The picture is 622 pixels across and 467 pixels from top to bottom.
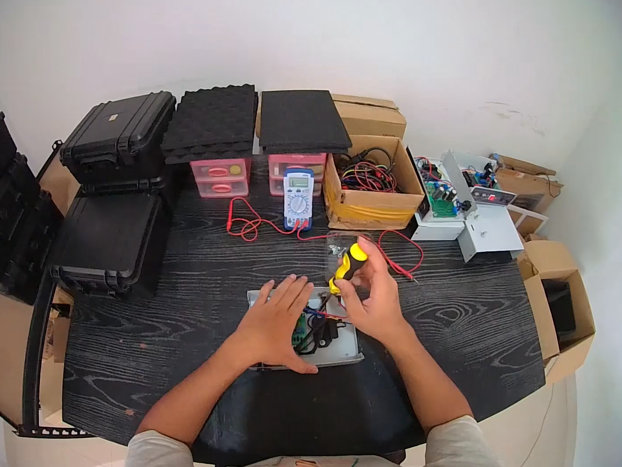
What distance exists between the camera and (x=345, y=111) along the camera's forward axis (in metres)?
0.90

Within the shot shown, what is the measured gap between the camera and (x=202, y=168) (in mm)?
605

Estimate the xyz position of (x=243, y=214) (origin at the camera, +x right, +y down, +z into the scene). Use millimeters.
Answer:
(-164, -46, 646)

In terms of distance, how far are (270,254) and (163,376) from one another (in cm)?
35.3

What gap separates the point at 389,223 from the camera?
2.050 ft

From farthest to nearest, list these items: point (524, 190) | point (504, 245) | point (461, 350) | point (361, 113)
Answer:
point (524, 190), point (361, 113), point (504, 245), point (461, 350)

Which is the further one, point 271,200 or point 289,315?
point 271,200

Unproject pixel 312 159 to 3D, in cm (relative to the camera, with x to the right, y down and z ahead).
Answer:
(0.3, -16.6, 59.8)

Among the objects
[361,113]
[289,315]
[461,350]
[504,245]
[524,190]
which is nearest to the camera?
[289,315]

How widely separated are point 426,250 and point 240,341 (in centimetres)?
49.2

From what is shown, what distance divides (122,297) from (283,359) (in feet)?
1.26

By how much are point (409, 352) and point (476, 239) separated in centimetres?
40.6

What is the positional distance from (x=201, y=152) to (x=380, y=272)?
42.1 centimetres

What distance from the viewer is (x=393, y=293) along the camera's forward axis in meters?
0.35

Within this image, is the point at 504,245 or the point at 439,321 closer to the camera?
the point at 439,321

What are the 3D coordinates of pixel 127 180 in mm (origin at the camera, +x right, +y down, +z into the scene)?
(-436, -127, 532)

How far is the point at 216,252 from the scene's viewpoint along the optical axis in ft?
1.92

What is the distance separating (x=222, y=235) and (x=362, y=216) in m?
0.33

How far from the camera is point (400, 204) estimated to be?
569mm

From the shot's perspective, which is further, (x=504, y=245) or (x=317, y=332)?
(x=504, y=245)

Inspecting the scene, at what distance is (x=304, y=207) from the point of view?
611mm

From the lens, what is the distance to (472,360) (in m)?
0.49

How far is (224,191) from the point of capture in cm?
66.2
